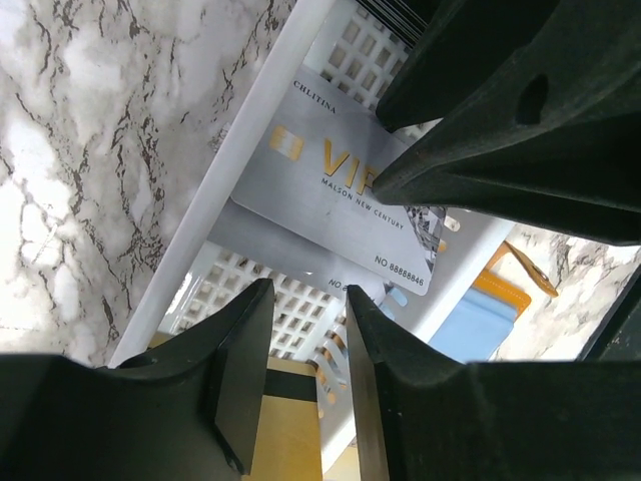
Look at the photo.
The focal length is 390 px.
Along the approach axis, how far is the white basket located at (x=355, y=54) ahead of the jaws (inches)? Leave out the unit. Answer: 2.5
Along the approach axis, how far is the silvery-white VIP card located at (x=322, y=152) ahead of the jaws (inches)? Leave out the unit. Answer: 1.3
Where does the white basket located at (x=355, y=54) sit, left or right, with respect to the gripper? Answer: right
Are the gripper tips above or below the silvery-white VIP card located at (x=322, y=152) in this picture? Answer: Below
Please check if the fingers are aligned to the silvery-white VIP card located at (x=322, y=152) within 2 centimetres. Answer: No
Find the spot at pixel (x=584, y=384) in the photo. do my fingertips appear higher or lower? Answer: Higher
